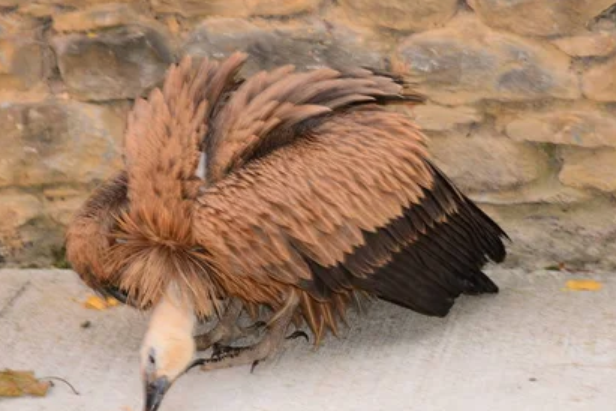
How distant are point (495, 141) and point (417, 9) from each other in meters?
0.53

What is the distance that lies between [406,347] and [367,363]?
0.16 m

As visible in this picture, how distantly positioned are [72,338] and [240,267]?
873mm

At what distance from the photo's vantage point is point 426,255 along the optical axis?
4231 mm

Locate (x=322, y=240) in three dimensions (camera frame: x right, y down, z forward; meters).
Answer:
(0.04, 0.10, 3.96)

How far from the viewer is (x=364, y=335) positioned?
14.4 ft

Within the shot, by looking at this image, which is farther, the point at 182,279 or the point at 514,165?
the point at 514,165

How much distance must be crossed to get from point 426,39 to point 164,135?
105 cm

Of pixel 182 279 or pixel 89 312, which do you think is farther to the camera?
pixel 89 312

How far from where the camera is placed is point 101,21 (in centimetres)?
464

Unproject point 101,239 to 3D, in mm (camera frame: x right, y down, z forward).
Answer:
(-623, 102, 4066)

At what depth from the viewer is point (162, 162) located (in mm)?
3933

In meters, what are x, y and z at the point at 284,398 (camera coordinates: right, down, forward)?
(-0.07, 0.57, 4.01)

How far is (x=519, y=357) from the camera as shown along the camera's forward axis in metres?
4.17

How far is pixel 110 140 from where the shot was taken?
189 inches

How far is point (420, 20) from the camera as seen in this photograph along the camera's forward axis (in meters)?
4.56

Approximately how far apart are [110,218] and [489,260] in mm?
1411

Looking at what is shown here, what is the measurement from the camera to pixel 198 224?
3.83m

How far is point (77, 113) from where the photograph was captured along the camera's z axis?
4.77 meters

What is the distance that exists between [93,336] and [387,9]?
1469 mm
